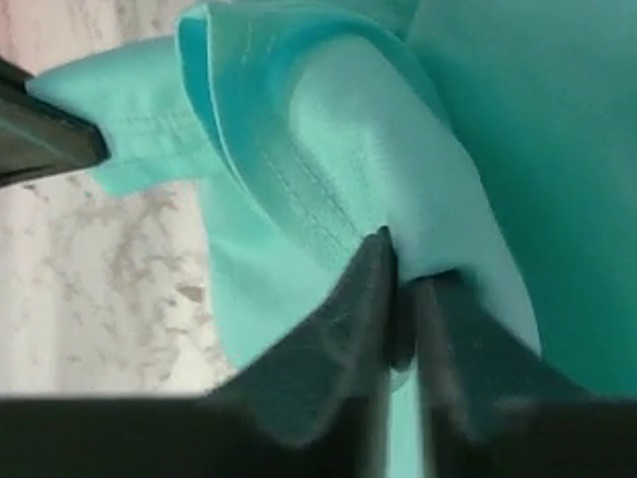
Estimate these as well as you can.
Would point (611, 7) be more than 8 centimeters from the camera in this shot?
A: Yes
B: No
A
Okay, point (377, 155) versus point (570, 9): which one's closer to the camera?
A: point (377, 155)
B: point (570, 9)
A
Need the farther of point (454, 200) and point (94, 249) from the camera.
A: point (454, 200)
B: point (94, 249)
B
